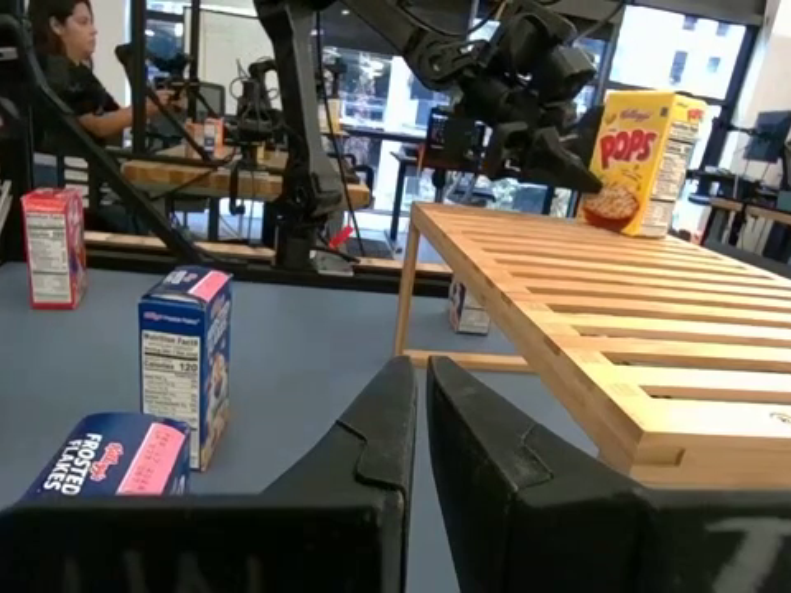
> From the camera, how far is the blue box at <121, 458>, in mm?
178
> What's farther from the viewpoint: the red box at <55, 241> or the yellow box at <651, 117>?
red box
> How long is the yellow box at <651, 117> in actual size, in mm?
118
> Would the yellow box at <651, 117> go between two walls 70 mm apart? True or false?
False.
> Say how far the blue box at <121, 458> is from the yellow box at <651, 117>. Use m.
0.461
